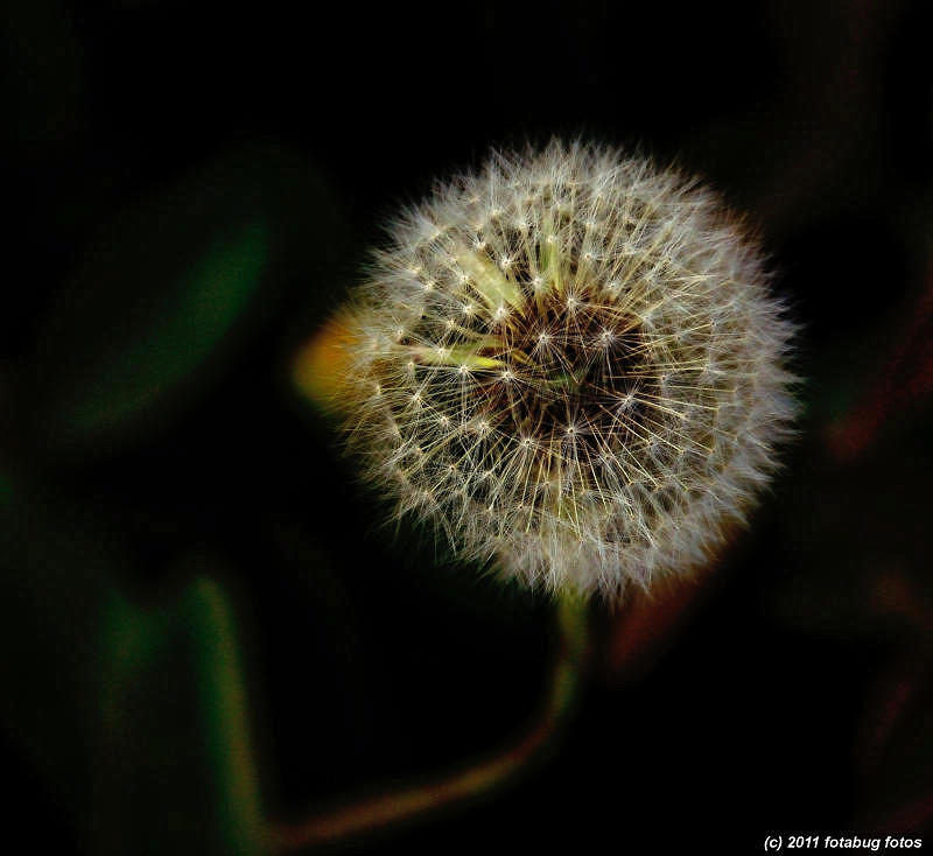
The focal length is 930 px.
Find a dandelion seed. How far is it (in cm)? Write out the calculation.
Pixel: (570, 370)
Endpoints: (392, 230), (749, 506)
Apparent span = √((749 − 392)² + (506 − 230)²) = 451 px
Physical span ≈ 3.9 cm
Depth = focal length × physical span ÷ apparent span = 930 × 3.9 ÷ 451 = 8.0 cm
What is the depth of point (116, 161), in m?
0.11
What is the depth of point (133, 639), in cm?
10.0
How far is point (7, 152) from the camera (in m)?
0.10
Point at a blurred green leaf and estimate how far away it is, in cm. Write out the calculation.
Pixel: (176, 299)
Endpoints: (29, 436), (311, 168)
Apparent span = √((311 − 29)² + (436 − 168)²) = 389 px
Physical span ≈ 4.2 cm
Depth = focal length × physical span ÷ apparent span = 930 × 4.2 ÷ 389 = 10.0 cm
